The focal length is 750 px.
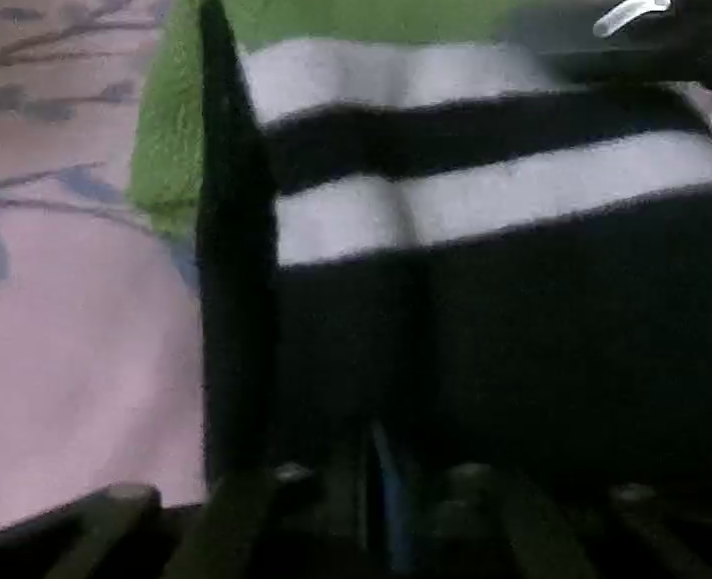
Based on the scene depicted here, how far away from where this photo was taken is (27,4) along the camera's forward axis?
1.137ft

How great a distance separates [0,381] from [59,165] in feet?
0.336

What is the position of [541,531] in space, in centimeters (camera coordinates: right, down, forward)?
(2.2, 2.9, 8.5)

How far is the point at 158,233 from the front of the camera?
23.7cm

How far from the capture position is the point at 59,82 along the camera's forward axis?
0.295m

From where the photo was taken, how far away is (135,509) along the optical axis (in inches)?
3.57

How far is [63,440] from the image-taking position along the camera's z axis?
170mm

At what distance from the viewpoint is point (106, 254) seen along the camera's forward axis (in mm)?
224

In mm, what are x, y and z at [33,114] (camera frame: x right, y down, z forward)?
(-127, -68, 269)

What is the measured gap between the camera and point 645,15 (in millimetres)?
146

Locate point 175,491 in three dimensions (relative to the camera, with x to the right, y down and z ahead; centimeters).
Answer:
(-4.3, 4.8, 17.0)

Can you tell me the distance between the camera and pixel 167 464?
0.175 m

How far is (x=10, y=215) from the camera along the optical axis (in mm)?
222
